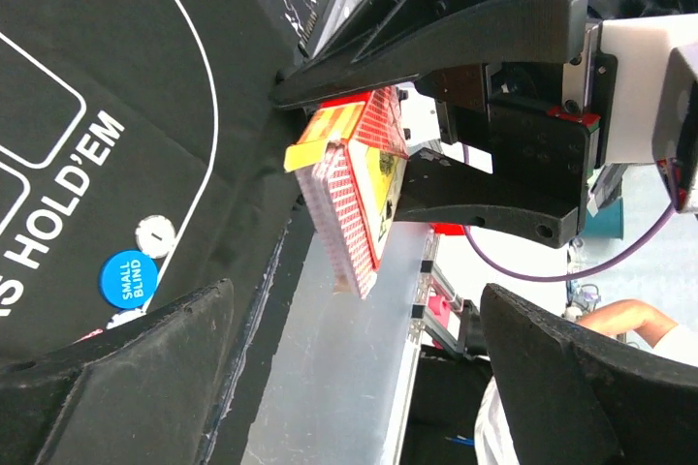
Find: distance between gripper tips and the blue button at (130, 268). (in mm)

289 mm

